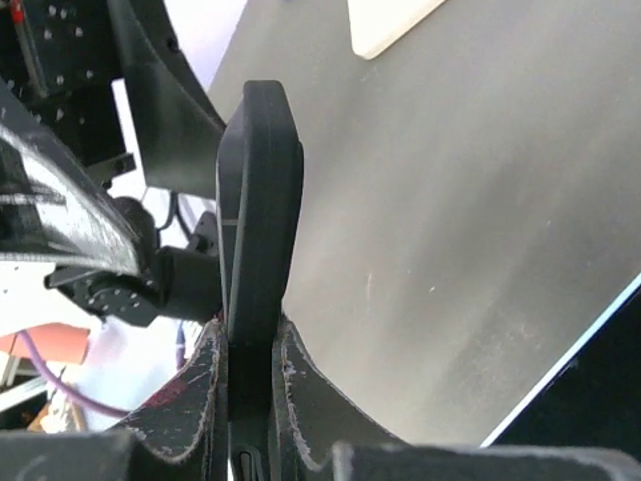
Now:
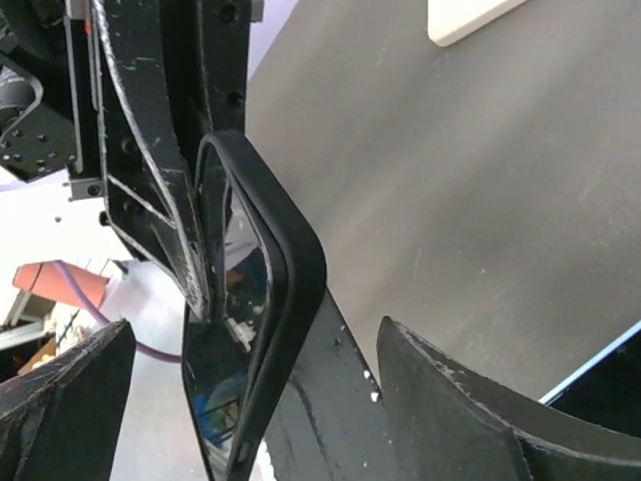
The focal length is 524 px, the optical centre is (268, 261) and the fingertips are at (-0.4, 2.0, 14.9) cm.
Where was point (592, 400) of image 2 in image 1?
[550, 420]
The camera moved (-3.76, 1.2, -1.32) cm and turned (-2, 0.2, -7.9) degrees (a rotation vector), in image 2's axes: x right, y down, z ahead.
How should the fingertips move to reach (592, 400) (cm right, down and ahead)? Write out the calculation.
Same point in image 1: (550, 420)
Lens distortion: small
Without the rotation = (550, 420) rotated by (2, -0.2, 7.9) degrees = (522, 436)
Disparity in x = 522 - 592 = -70 px
Pixels from centre = 522 - 268 = 254 px
Depth = (focal length · move right - pixels from centre · move ahead) / disparity = (524 · (-3.76) - 254 · (-1.32)) / (-70) = (-1970.24 - (-335.28)) / (-70) = -1634.96 / (-70) = 23.4 cm
Right of the camera ≈ 14.6 cm
Down from the camera ≈ 6.3 cm
Offset = (right, down, depth) - fingertips = (14.6, 6.3, 23.4) - (-0.4, 2.0, 14.9) = (15.0, 4.3, 8.5) cm
Would closing now pinch that exact spot? no
